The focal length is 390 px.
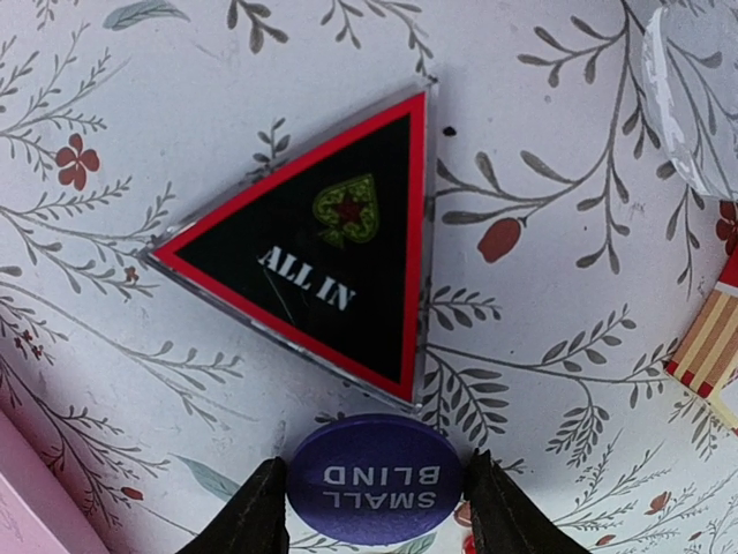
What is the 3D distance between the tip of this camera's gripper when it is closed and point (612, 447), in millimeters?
72

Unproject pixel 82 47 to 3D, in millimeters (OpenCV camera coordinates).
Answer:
(-72, -57, 68)

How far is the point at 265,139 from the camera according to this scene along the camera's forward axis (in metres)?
0.076

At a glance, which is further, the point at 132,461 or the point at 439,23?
the point at 132,461

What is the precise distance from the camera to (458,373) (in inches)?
3.46

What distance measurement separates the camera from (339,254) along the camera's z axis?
7.1cm

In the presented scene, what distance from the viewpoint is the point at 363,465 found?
3.51 inches

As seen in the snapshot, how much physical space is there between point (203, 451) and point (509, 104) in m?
0.113

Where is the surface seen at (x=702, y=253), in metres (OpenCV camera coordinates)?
(0.093, -0.006, 0.083)

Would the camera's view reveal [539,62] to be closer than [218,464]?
Yes

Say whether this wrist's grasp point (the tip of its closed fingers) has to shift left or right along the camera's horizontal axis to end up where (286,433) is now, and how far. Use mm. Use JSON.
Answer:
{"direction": "left", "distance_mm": 22}

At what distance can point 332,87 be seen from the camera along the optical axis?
7.4 cm

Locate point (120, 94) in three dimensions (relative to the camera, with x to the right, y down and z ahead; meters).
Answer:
(-0.058, -0.042, 0.072)

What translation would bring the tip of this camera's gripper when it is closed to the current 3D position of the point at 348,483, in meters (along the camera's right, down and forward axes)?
(-0.007, 0.000, -0.003)

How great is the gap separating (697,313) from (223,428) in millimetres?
136

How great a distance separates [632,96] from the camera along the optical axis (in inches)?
2.91

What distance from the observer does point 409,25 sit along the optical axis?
0.233 feet

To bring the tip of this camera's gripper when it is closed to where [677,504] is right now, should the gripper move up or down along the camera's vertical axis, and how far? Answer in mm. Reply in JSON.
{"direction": "down", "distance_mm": 40}

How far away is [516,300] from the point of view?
8.4 cm

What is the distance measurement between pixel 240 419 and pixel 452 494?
59mm

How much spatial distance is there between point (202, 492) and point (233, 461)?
0.019 meters

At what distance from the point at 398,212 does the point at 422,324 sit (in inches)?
0.92

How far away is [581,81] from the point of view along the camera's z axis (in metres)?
0.073

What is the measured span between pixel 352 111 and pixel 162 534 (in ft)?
0.464
